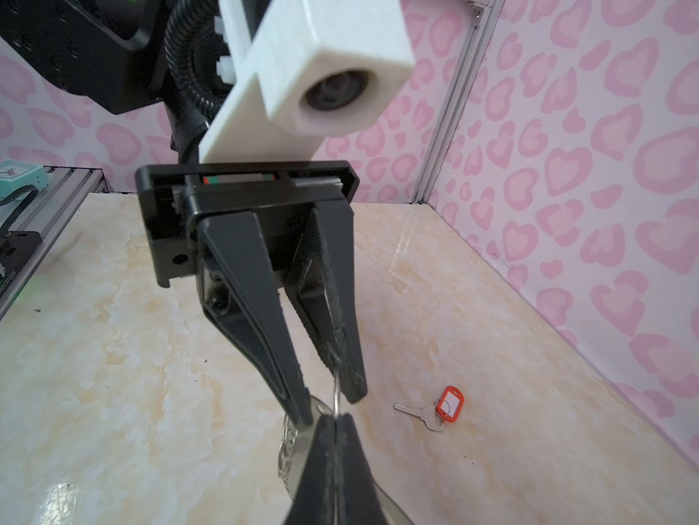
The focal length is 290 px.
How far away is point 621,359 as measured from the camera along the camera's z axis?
0.43 m

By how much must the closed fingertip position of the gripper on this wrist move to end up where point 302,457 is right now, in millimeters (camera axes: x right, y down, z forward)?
(-14, 26, 28)

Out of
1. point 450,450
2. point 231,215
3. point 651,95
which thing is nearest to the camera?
point 231,215

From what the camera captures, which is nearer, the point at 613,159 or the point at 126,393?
the point at 126,393

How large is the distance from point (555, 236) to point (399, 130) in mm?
390

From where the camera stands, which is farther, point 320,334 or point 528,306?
point 528,306

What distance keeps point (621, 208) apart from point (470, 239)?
26.8 cm

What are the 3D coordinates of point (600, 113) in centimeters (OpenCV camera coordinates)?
(36.4, -20.3, 45.1)

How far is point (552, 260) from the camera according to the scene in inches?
20.14

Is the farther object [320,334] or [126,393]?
[126,393]

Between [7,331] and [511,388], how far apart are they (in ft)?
1.84

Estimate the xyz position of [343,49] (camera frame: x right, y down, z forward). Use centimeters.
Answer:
(-0.2, -4.6, 6.7)

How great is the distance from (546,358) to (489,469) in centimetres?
20.2

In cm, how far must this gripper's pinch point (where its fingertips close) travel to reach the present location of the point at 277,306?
4.4

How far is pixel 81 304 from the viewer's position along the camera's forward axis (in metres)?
0.32

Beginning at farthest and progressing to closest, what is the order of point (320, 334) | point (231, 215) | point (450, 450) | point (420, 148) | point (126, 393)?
point (420, 148) → point (450, 450) → point (126, 393) → point (320, 334) → point (231, 215)

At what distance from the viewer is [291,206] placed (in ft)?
0.42

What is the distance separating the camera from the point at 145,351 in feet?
0.98

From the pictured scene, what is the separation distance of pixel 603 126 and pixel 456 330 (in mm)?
352

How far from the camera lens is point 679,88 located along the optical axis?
0.38 m

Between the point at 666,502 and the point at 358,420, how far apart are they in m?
0.31

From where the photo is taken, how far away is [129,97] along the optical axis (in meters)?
0.15

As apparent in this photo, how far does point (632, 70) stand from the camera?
417 millimetres

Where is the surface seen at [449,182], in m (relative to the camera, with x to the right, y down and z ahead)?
(0.242, -0.182, 0.731)

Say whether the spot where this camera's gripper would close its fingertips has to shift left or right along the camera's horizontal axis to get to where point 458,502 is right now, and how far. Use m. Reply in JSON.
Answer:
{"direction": "right", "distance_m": 0.101}

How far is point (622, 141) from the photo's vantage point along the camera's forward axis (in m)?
0.43

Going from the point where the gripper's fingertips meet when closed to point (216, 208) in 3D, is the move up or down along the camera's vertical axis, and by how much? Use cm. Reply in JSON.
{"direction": "up", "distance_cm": 7.0}
